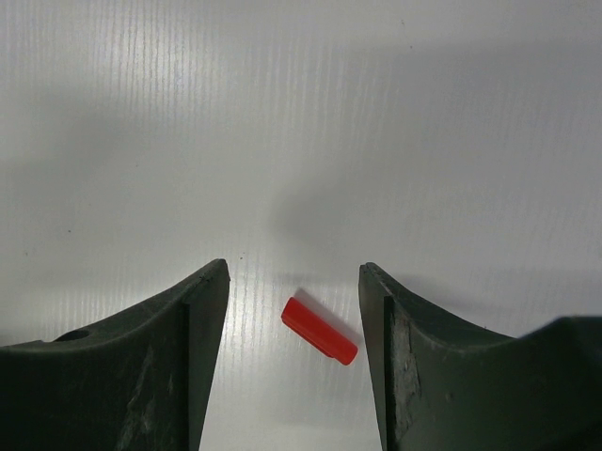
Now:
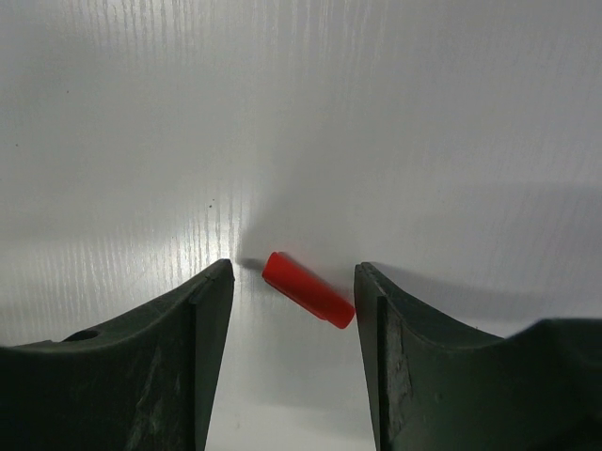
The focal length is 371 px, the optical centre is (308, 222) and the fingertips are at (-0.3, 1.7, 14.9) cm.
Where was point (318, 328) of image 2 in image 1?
[326, 367]
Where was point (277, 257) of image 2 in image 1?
[294, 301]
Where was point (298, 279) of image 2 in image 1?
[311, 320]
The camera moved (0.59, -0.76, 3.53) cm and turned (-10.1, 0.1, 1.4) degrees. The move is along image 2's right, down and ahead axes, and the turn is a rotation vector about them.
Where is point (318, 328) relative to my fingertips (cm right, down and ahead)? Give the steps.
Same point in image 1: (326, 367)
Lens distortion: small
With the camera's turn undone = (326, 367) rotated by (10.1, -0.1, -1.4) degrees = (327, 295)
Shift in y = 295 − 328 = -33 px
Pixels from centre = 295 − 222 = 73 px
Depth = (focal length × move down − pixels from centre × move ahead) ÷ shift = (371 × (-0.76) − 73 × 3.53) ÷ (-33) = (-281.96 − 257.69) ÷ (-33) = -539.65 ÷ (-33) = 16.4 cm
Right of the camera = (x − centre x) × depth ÷ focal length = (318 − 308) × 16.4 ÷ 371 = 0.4 cm
Down from the camera = (y − centre y) × depth ÷ focal length = (328 − 222) × 16.4 ÷ 371 = 4.7 cm
From the fingertips = (right, down, depth) − fingertips = (0.4, 4.7, 16.4) − (-0.3, 1.7, 14.9) = (0.7, 3.0, 1.5) cm
Would closing now pinch that exact spot? no
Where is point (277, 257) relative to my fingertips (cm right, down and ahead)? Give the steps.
Same point in image 1: (294, 301)
Lens distortion: small
With the camera's turn undone = (294, 301) rotated by (10.1, -0.1, -1.4) degrees = (295, 235)
Shift in y = 235 − 257 = -22 px
Pixels from centre = 235 − 222 = 13 px
Depth = (focal length × move down − pixels from centre × move ahead) ÷ shift = (371 × (-0.76) − 13 × 3.53) ÷ (-22) = (-281.96 − 45.89) ÷ (-22) = -327.85 ÷ (-22) = 14.9 cm
Right of the camera = (x − centre x) × depth ÷ focal length = (277 − 308) × 14.9 ÷ 371 = -1.2 cm
Down from the camera = (y − centre y) × depth ÷ focal length = (257 − 222) × 14.9 ÷ 371 = 1.4 cm
From the fingertips = (right, down, depth) − fingertips = (-1.2, 1.4, 14.9) − (-0.3, 1.7, 14.9) = (-0.9, -0.3, 0.0) cm
Would closing now pinch that exact spot? yes
